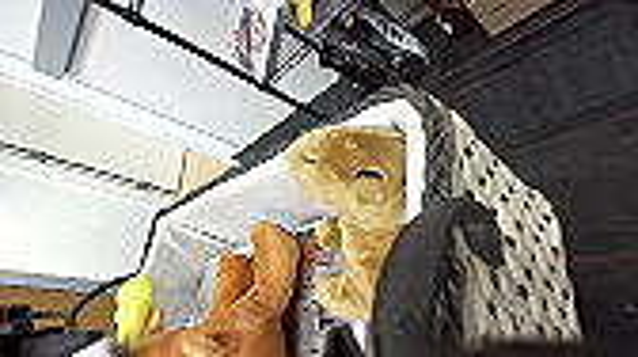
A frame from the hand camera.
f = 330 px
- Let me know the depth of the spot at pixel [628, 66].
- Around 82.9 cm.
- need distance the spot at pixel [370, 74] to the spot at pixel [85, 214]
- About 308.9 cm, straight-line.
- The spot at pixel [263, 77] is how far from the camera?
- That's 104.9 cm.
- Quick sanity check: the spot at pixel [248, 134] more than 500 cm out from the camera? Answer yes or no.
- no
